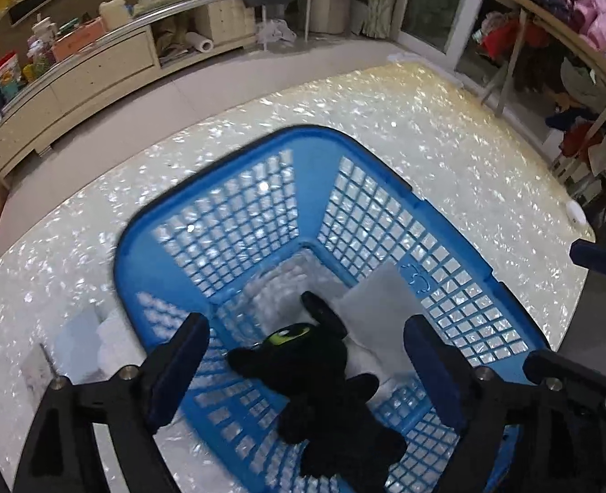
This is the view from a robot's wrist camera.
What's the camera depth reading for the black plush toy at pixel 322,392 in m? Number only.
0.136

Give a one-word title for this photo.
Tidying

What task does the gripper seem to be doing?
It seems to be putting a soft toy into a basket or taking it out.

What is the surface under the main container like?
It is a pale, shiny surface that looks crinkled or textured.

Which of the spot at pixel 499,299 or the point at pixel 434,127 is the shorter distance from the camera?
spot at pixel 499,299

